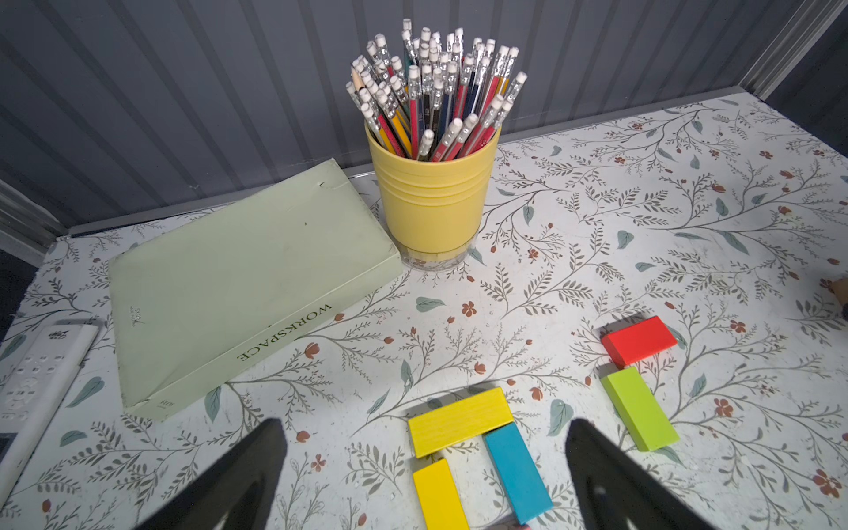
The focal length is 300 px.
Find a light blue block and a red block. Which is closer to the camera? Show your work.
Light blue block: pixel (531, 501), depth ≈ 23.0 cm
Red block: pixel (640, 341), depth ≈ 28.9 cm
Compare the depths: 23.0 < 28.9
Closer: light blue block
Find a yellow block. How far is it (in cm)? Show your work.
Position in the image: (472, 416)
Edge pixels: (412, 439), (507, 403)
Span in the image = √((507 − 412)² + (439 − 403)²) = 102 px
Real span ≈ 8.8 cm
Depth = focal length × real span ÷ span in the image = 300 × 8.8 ÷ 102 = 25.9 cm
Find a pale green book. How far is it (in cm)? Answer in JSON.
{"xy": [225, 288], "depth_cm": 30.5}
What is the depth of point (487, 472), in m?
0.252
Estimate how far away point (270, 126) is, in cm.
40.8
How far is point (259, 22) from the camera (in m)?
0.322
